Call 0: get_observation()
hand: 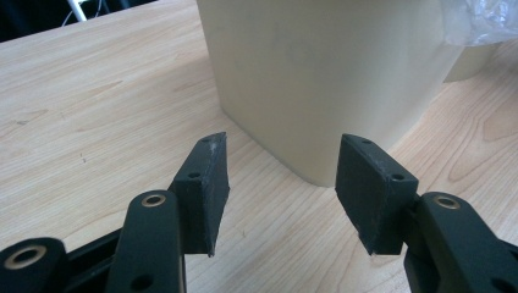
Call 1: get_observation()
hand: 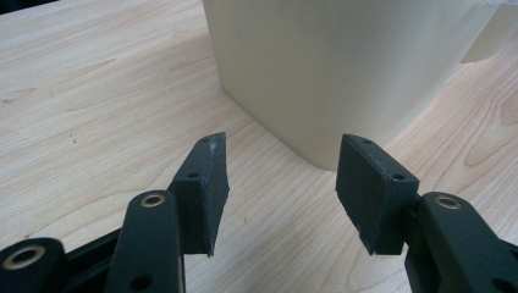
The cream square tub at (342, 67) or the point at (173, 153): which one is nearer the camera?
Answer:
cream square tub at (342, 67)
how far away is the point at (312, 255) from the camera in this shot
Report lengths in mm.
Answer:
138
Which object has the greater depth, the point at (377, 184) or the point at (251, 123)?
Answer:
point at (251, 123)
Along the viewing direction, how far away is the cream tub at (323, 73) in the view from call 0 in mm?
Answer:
122
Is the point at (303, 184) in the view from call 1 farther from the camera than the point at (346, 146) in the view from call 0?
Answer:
yes
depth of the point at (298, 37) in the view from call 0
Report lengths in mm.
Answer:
119
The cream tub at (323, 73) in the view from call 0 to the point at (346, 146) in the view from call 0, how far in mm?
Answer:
41
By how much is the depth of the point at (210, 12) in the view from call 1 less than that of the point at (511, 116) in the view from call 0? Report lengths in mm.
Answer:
52
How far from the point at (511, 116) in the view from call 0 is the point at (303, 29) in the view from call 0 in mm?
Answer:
224
